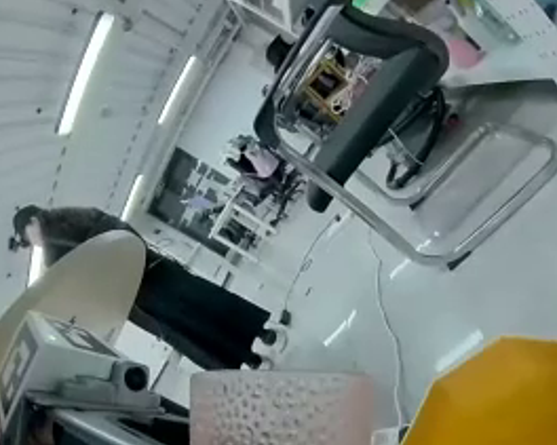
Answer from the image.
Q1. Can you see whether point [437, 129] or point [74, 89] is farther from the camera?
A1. point [74, 89]

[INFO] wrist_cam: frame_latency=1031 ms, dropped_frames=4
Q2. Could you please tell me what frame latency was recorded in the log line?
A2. The recorded frame latency was 1031 ms.

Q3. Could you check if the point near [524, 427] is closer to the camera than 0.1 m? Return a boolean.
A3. false

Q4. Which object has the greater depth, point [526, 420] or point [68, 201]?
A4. point [68, 201]

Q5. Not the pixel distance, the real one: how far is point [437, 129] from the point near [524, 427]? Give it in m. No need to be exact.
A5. 1.3 m

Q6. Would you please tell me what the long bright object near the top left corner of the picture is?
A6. A ceiling light

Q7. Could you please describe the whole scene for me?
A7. This is a tilted view of a bright indoor workspace with a glossy pale floor and long ceiling lights. A person in dark clothing and a cap stands on the left, and a black chair with a metal frame is at the upper right. A textured translucent object and a yellow-orange object are close to the camera at the bottom, with cables running across the floor.

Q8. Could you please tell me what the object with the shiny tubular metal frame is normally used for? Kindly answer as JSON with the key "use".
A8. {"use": "sitting on"}

